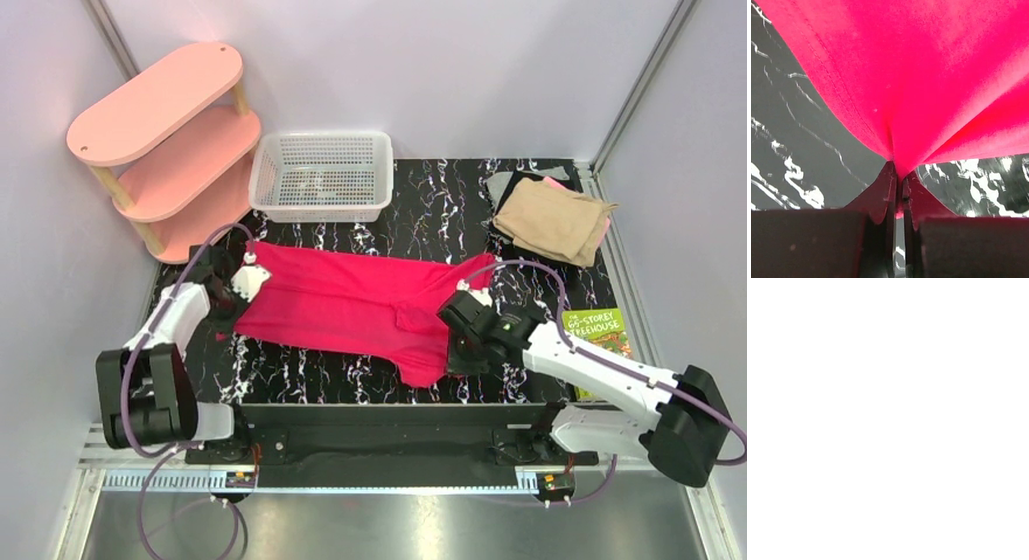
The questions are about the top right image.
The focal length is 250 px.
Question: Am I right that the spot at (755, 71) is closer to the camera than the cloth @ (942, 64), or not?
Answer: no

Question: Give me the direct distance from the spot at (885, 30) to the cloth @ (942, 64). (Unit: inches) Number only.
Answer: 1.3

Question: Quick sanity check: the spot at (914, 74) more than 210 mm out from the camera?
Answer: no

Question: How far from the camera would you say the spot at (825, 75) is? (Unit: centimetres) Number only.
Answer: 13.3

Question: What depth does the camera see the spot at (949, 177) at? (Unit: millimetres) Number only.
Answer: 187

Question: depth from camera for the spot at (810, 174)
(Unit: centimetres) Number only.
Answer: 21.4

